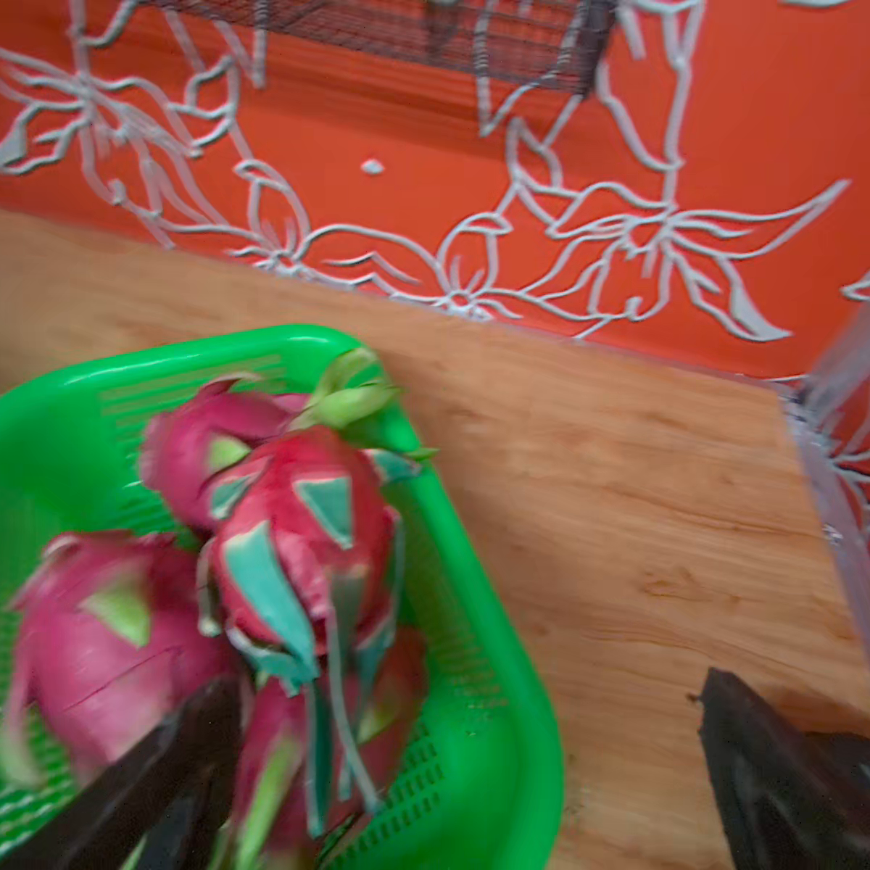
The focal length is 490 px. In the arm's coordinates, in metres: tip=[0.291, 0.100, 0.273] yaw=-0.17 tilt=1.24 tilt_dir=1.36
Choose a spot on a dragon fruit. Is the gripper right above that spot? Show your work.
Dragon fruit: pixel (112, 650)
Where the gripper would land: (430, 857)
Error right in the picture: about -0.163 m
Error up in the picture: about 0.062 m
Picture right, in the arm's axes = (cos(yaw), sin(yaw)) = (cos(-0.17), sin(-0.17)) = (0.986, -0.169)
Picture up, in the arm's axes = (-sin(yaw), cos(yaw)) = (0.169, 0.986)
Move = error right * picture right + error up * picture up = -0.163 * (0.986, -0.169) + 0.062 * (0.169, 0.986) = (-0.150, 0.089) m
Target = tip + move = (0.291, 0.100) + (-0.150, 0.089) = (0.141, 0.189) m
Length of the move = sqrt((-0.150)^2 + 0.089^2) = 0.174 m
Lined up (within 0.02 m)? 0.174 >= 0.02, so no
